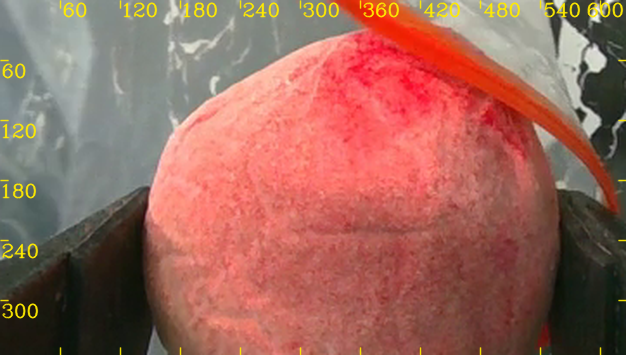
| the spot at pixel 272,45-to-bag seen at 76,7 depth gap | 104 millimetres |
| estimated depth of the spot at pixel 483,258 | 110 millimetres |
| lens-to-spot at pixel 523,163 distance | 115 millimetres |
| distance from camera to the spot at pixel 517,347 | 115 millimetres |
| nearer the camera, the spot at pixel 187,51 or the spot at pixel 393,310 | the spot at pixel 393,310 |
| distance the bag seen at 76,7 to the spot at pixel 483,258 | 372 millimetres |
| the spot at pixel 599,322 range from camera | 106 millimetres |
